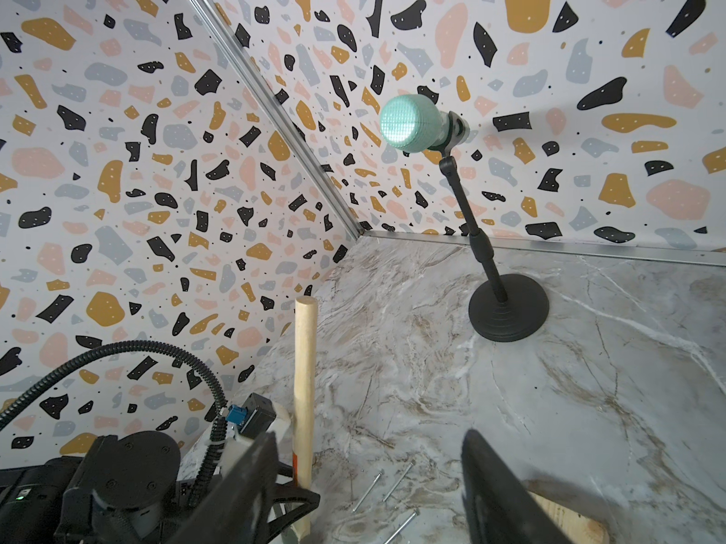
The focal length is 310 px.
Lateral offset direction of the round-based stand at (505,322) relative to the TCP: left or right?

right

